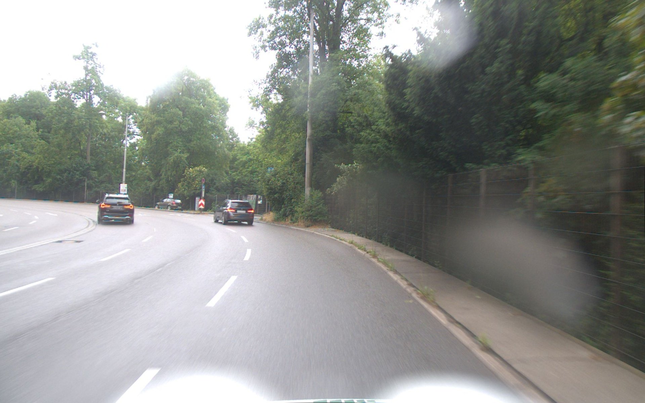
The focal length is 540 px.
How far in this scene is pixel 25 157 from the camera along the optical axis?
7950 centimetres

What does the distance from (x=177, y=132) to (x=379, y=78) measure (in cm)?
6279

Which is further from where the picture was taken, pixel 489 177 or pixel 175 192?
pixel 175 192

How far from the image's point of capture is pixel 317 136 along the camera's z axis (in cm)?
3277

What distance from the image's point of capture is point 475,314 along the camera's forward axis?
6.94 metres

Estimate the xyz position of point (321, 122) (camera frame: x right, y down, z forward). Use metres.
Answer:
(-0.38, -4.49, 33.45)

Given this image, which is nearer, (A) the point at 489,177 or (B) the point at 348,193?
(A) the point at 489,177

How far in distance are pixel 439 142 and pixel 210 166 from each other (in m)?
68.8

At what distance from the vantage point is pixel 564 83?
7.41 metres

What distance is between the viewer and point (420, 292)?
28.9 ft

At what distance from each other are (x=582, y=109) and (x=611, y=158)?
1352mm

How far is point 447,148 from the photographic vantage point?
10.7m

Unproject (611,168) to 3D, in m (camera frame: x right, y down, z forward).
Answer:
(3.41, -0.34, 6.52)

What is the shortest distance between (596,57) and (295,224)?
24.7 m

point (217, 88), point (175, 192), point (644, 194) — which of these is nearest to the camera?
point (644, 194)

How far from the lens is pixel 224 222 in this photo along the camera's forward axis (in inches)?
1256

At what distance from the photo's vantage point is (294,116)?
34382mm

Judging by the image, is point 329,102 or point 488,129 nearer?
point 488,129

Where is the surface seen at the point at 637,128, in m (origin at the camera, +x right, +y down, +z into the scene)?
(3.06, -0.66, 5.36)

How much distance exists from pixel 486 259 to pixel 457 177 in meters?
1.70

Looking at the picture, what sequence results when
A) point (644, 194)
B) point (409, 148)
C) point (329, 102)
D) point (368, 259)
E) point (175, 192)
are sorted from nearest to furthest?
point (644, 194), point (409, 148), point (368, 259), point (329, 102), point (175, 192)

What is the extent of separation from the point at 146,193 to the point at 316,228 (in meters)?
51.0

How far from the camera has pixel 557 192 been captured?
766 cm
